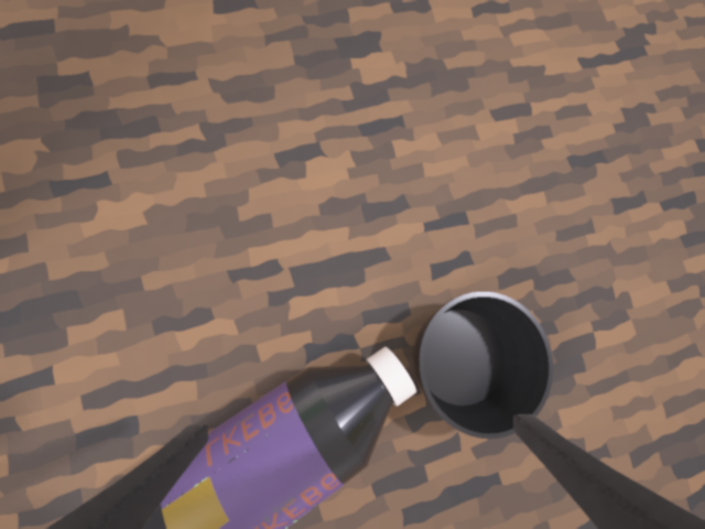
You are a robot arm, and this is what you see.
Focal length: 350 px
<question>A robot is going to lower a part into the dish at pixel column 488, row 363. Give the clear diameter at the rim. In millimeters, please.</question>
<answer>about 77 millimetres</answer>
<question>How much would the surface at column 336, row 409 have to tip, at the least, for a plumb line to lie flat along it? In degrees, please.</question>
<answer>about 55 degrees</answer>
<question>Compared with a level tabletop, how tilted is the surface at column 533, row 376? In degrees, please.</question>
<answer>about 80 degrees</answer>
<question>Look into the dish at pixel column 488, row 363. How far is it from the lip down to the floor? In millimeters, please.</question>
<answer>about 34 millimetres</answer>
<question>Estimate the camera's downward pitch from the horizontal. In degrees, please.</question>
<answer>about 78 degrees</answer>
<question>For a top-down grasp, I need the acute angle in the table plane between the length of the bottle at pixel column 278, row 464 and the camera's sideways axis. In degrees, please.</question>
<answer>about 33 degrees</answer>
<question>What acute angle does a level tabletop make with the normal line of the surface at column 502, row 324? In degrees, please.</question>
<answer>about 16 degrees</answer>
